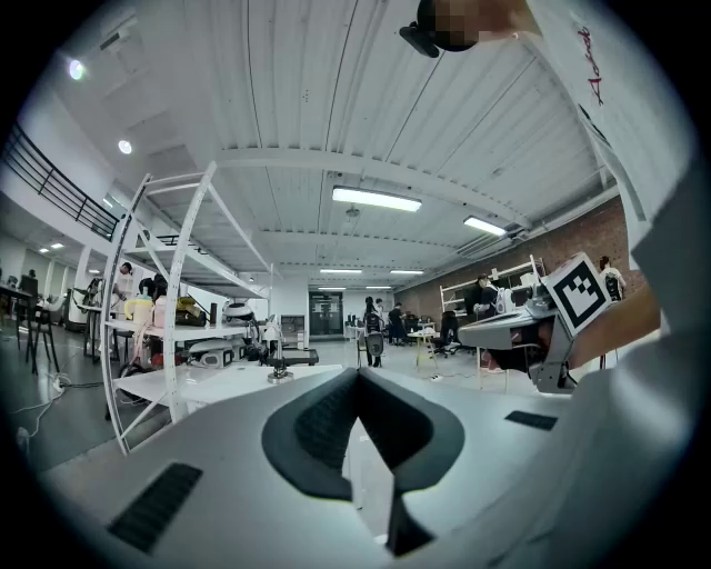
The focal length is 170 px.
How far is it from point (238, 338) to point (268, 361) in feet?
1.442

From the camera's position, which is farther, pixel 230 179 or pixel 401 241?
pixel 401 241

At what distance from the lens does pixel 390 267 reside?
5.288m

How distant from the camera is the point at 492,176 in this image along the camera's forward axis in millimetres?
1731

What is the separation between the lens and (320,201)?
242.5 centimetres

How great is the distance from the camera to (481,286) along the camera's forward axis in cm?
245.3

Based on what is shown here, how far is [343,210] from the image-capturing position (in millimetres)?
2687

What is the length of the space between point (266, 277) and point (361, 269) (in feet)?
11.225

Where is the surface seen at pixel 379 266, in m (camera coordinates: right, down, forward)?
(0.844, -0.516, 5.267)

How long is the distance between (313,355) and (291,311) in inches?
151.00

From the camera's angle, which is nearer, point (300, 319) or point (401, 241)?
point (401, 241)

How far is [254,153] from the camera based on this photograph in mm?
1373

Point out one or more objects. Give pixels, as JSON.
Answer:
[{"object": "white shelving rack", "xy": [167, 290]}]

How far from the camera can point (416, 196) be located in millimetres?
2325

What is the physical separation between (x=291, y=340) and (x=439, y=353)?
4684 mm

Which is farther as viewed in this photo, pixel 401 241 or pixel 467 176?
pixel 401 241

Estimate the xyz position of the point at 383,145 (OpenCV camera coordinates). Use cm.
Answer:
(33.7, -149.7, 150.9)

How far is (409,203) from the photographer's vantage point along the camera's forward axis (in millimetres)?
1985
